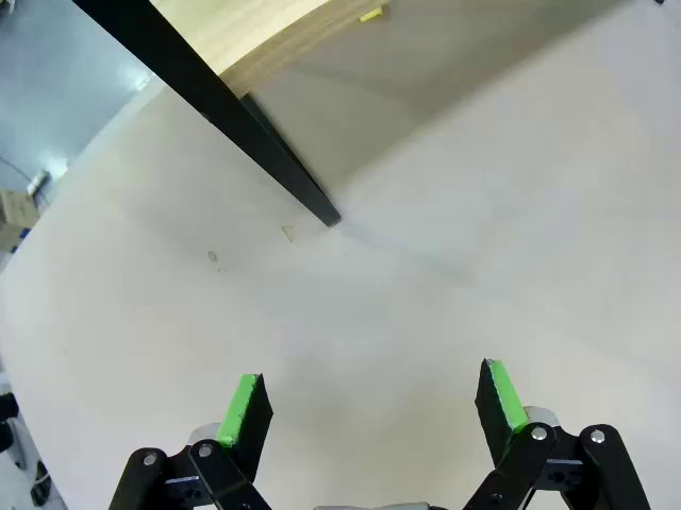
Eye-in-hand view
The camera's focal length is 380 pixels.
Prompt: Tell me how far into the scene pixel [583, 288] sits, measured from the camera.
Options: 16 centimeters | 22 centimeters
Response: 22 centimeters

Prompt: Guess how far pixel [425, 454] is from the lens.
Options: 15 centimeters | 23 centimeters
Response: 23 centimeters

Prompt: camera distance: pixel [214, 147] less than pixel [261, 45]?
Options: Yes | No
Response: No

Prompt: What distance separates pixel [532, 89] from the camera?
Options: 24 centimeters | 17 centimeters | 36 centimeters | 11 centimeters
Response: 24 centimeters

Prompt: How far is pixel [312, 379] to pixel [535, 84]?
Options: 51 centimeters | 175 centimeters | 27 centimeters | 94 centimeters
Response: 27 centimeters

Prompt: I'd like the distance from the camera to pixel [312, 379].
Options: 9 centimeters | 15 centimeters | 25 centimeters | 41 centimeters
Response: 25 centimeters

Prompt: Distance, pixel [583, 288] to pixel [425, 454]?
Options: 9 centimeters | 15 centimeters | 5 centimeters
Response: 15 centimeters

